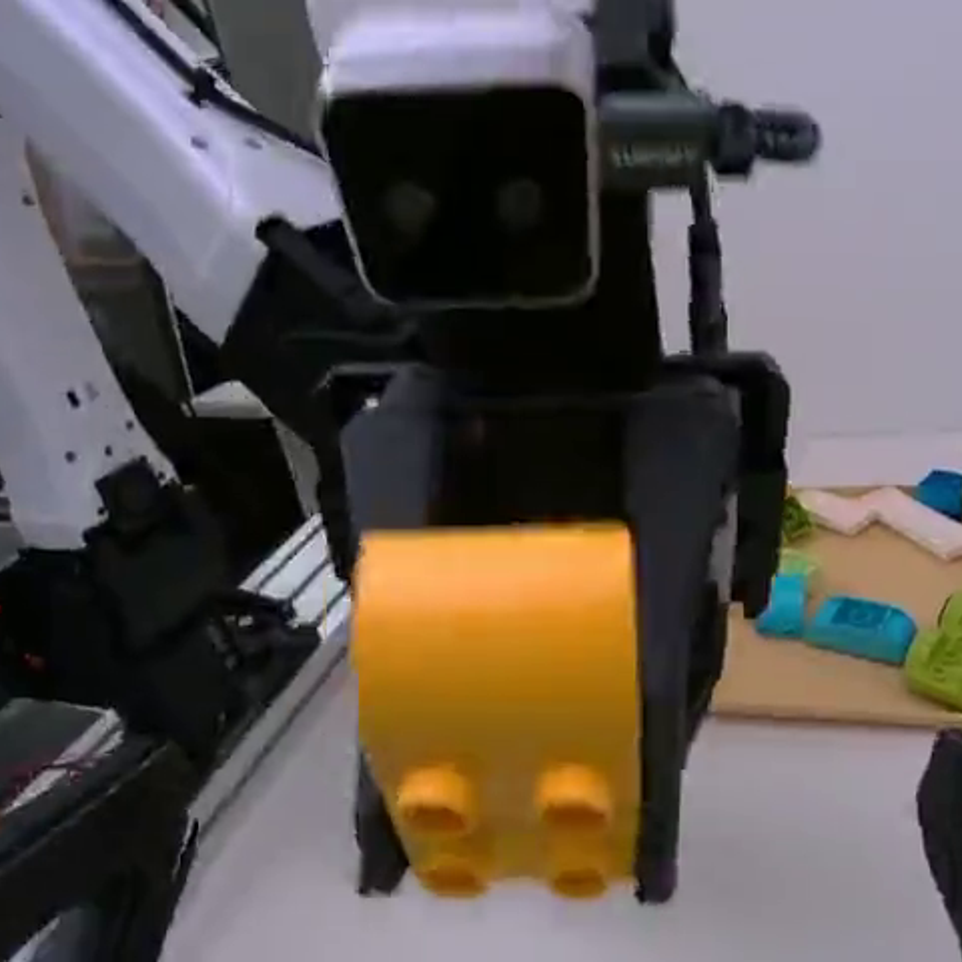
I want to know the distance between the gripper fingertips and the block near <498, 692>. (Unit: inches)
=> about 0.7 inches
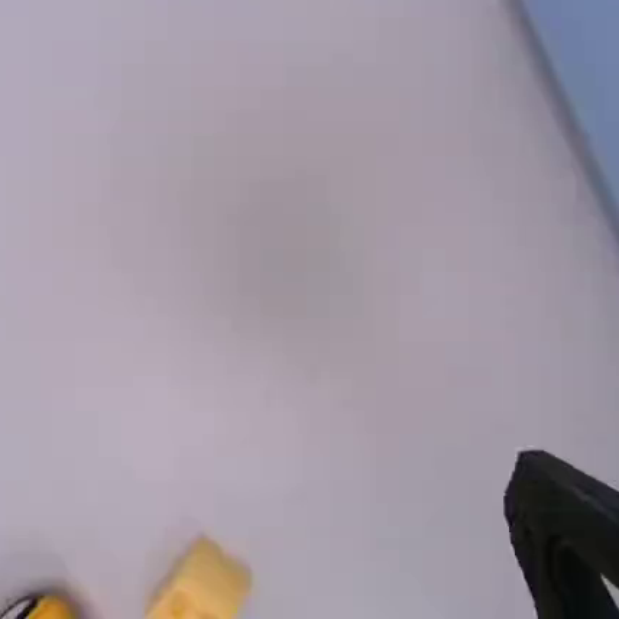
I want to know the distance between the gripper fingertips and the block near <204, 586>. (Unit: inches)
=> about 8.5 inches
